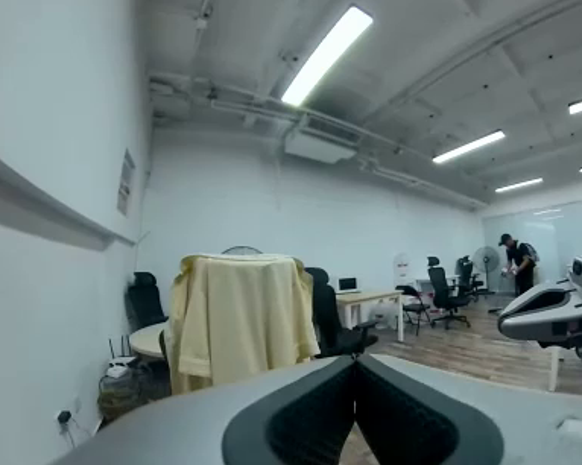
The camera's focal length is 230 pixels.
distant one of the surface at x=377, y=251, the yellow garment seen at x=245, y=313	The surface at x=377, y=251.
the surface at x=465, y=90 to the yellow garment seen at x=245, y=313 dist	4.13 meters.
the surface at x=411, y=316 rearward offset from the surface at x=268, y=69	1.41 meters.
